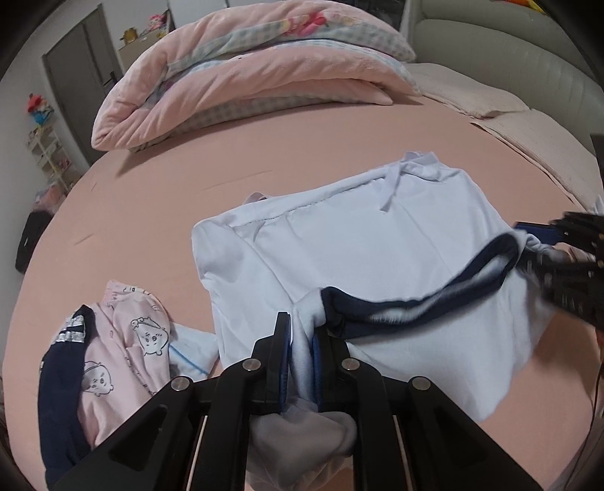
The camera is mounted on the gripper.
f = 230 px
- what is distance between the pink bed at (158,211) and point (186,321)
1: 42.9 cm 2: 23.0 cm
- 2
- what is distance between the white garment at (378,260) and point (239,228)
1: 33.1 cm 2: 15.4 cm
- 2
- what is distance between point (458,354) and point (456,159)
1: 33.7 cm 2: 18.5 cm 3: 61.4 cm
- 1
